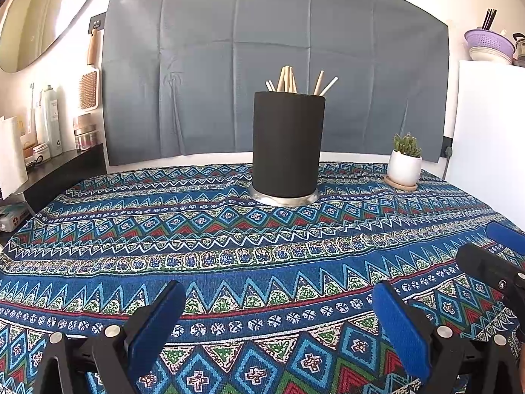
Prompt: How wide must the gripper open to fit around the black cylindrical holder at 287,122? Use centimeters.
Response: It's about 10.0 centimeters across.

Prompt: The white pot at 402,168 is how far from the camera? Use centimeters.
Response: 44.0 centimeters, roughly.

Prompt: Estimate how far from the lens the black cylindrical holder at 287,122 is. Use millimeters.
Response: 294 millimeters or so.

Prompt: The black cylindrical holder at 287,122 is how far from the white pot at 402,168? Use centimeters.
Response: They're about 29.5 centimeters apart.

